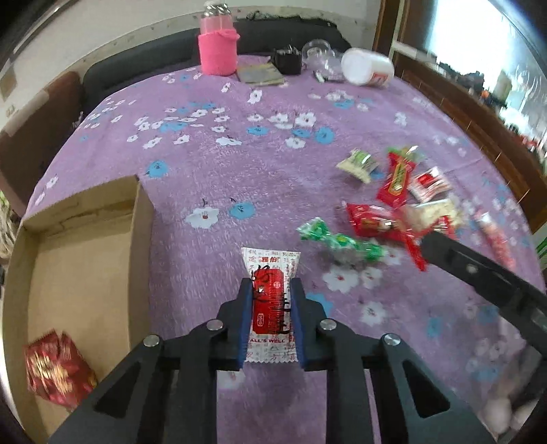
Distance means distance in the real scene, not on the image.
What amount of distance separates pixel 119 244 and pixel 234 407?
0.154 meters

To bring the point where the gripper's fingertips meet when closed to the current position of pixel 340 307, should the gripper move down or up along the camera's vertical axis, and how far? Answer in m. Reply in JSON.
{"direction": "down", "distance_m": 0.019}

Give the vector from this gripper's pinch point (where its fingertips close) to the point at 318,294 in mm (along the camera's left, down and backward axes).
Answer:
(-32, 9, -6)

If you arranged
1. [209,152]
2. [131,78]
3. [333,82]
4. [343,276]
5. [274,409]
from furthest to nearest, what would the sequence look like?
[131,78], [333,82], [209,152], [343,276], [274,409]

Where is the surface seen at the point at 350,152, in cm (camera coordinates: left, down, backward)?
(-8.8, -8.6, -21.1)

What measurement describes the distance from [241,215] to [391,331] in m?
0.147

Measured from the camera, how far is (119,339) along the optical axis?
10.6cm

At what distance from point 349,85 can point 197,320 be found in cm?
47.7

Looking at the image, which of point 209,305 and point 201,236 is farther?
point 201,236

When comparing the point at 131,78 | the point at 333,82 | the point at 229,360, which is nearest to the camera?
the point at 229,360

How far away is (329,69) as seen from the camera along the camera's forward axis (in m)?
0.349

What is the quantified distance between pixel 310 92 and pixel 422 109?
278mm

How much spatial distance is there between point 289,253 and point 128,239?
0.135m

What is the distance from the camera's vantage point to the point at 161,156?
205 mm

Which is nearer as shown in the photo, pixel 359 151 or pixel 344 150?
pixel 359 151

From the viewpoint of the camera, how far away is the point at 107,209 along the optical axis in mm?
150

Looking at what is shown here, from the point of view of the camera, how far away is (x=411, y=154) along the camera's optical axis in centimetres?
20.1

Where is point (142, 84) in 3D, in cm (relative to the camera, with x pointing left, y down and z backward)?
(32.9, -36.9, -36.2)

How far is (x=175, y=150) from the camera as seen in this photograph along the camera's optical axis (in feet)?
0.685

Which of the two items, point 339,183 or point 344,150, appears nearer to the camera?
point 339,183

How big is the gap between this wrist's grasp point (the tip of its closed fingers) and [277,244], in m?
0.035

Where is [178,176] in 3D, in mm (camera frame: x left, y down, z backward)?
(91, -52, -188)

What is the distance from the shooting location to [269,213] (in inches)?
6.62

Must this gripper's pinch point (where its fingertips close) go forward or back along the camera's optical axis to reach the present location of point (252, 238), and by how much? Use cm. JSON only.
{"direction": "forward", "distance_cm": 2.6}

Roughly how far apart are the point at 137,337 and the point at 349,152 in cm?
25.2

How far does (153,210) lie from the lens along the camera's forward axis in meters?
0.165

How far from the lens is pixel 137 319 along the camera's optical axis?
0.100m
